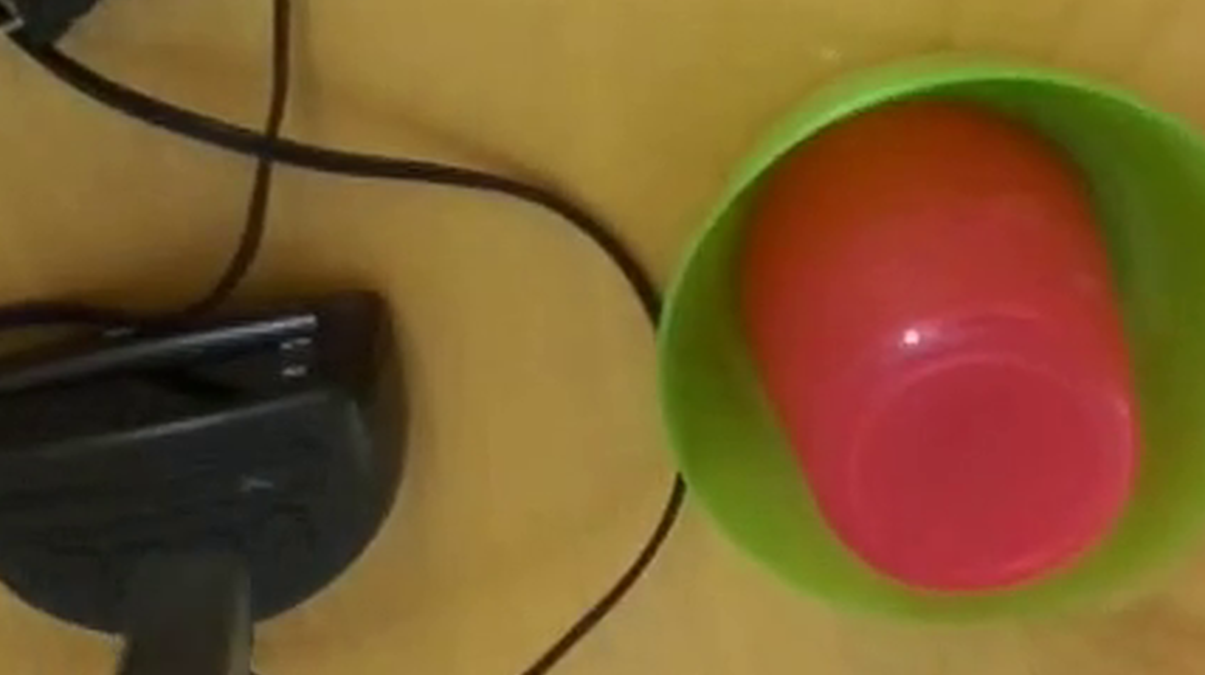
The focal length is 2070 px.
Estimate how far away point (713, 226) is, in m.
0.430
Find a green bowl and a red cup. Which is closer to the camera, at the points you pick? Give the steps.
Green bowl: at (1181, 212), depth ≈ 41.1 cm
Red cup: at (930, 316), depth ≈ 36.2 cm
Comparison: 36.2 < 41.1
Closer: red cup
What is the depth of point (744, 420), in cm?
44.1
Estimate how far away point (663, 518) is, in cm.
46.3
